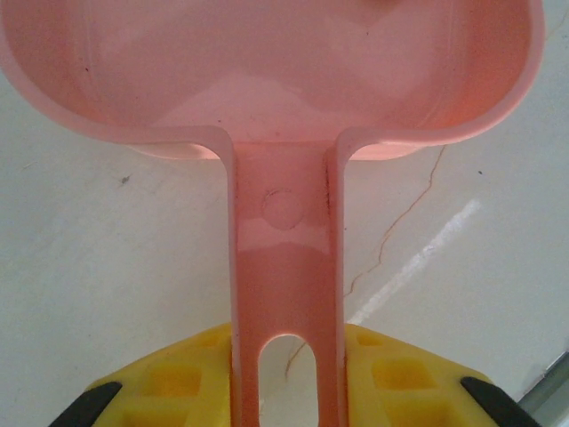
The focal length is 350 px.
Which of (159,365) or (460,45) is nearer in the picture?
(159,365)

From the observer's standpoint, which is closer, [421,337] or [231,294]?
[231,294]

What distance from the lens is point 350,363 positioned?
0.242ft

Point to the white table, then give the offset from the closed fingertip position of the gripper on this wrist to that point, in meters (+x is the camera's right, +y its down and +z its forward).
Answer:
[108, 268], offset (-0.057, -0.018, 0.015)

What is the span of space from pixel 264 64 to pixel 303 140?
0.092 feet

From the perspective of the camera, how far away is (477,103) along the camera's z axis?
9.5cm

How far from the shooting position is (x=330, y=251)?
0.261ft

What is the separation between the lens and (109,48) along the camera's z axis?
107 mm

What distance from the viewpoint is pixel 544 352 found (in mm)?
123

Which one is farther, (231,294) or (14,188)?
(14,188)

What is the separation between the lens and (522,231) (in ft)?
0.400

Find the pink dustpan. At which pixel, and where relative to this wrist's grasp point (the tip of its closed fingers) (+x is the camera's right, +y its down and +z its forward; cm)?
[284, 80], offset (-0.2, -7.8, 2.0)

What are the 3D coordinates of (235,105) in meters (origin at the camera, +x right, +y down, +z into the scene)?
(-0.016, -0.034, 0.112)

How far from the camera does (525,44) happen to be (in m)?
0.089

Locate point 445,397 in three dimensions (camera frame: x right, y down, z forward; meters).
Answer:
(0.028, 0.033, 0.061)

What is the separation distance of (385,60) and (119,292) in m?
0.114

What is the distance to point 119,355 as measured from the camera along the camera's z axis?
0.109 m

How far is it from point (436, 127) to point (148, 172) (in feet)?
0.304

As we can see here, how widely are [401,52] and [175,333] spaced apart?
0.117 meters
